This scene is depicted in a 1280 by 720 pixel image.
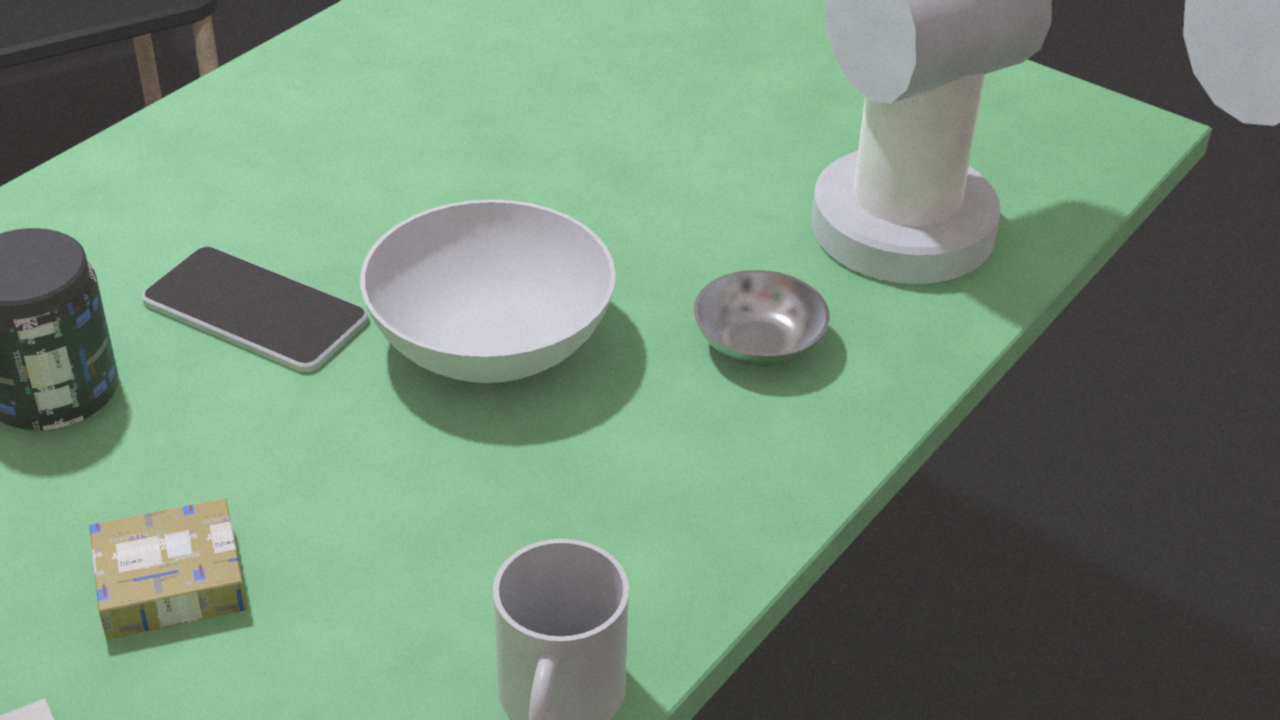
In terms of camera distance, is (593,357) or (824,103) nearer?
(593,357)

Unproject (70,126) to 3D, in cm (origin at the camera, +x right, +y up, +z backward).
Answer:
(-97.8, 40.1, -300.0)

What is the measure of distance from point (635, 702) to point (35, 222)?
645 mm

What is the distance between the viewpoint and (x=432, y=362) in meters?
1.16

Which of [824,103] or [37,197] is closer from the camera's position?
[37,197]

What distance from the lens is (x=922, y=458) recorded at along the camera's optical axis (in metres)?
1.20

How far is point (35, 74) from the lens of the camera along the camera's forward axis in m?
3.12

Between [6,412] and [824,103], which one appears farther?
[824,103]

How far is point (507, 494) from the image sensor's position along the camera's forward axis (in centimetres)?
113.3

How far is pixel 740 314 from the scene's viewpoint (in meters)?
1.27

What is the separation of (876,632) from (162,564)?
1.30 meters

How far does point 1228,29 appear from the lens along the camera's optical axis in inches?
41.11

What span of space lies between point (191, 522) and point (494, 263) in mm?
322

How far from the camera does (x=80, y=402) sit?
3.798ft

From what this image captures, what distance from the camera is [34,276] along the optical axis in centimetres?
111.3

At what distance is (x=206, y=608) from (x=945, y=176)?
61.0cm

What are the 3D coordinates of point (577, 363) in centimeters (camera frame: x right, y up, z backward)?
(-4.4, -0.2, -123.3)

